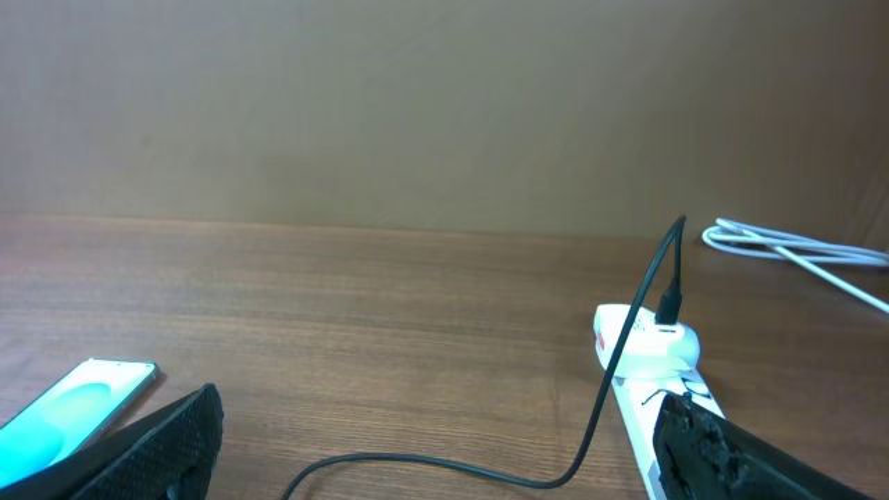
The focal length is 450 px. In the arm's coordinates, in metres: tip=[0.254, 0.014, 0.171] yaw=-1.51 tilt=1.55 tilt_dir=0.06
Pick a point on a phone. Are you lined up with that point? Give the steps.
Phone: pixel (70, 415)
Going straight down, the gripper lands: below the picture
Gap right in the picture: about -0.263 m
Gap up in the picture: about 0.162 m
Picture right, in the arm's axes = (cos(yaw), sin(yaw)) = (cos(-1.51), sin(-1.51)) = (0.061, -0.998)
Picture up, in the arm's axes = (-sin(yaw), cos(yaw)) = (0.998, 0.061)
Move = gap right * picture right + gap up * picture up = -0.263 * (0.061, -0.998) + 0.162 * (0.998, 0.061) = (0.146, 0.272) m
Target = tip + move = (0.254, 0.014) + (0.146, 0.272) = (0.400, 0.286) m
Length of the move = sqrt(0.146^2 + 0.272^2) = 0.309 m
Lined up (within 0.02 m)? 0.309 >= 0.02, so no
